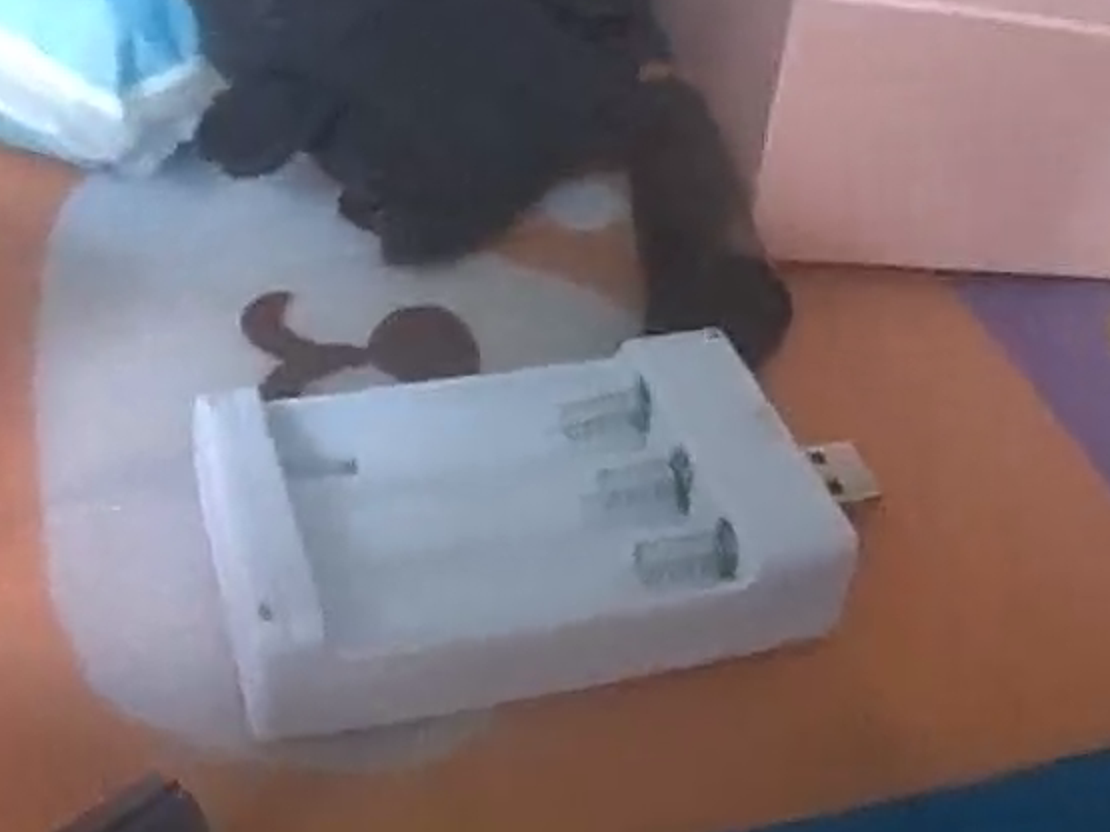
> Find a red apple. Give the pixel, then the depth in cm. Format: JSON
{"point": null, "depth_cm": null}
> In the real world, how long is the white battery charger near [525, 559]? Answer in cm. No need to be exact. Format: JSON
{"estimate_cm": 8}
